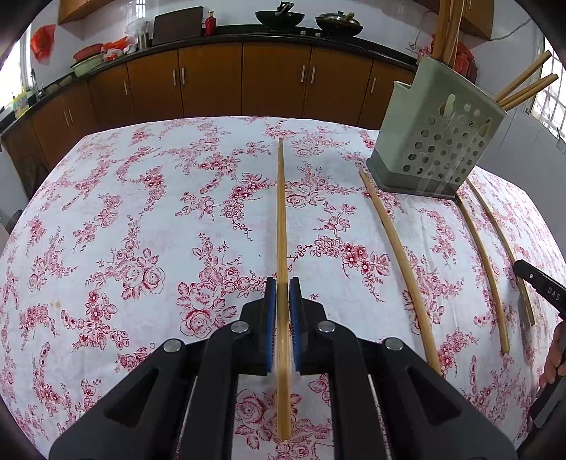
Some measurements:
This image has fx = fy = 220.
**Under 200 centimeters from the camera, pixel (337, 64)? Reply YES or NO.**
YES

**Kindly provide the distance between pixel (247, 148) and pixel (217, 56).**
115.8 centimeters

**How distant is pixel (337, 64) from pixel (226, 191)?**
126.8 centimeters

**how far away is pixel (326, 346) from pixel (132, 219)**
17.3 centimeters

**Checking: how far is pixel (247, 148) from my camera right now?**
22.5 centimeters

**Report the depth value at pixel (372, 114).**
121.4 centimeters

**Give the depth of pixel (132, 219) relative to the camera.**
15.4 centimeters

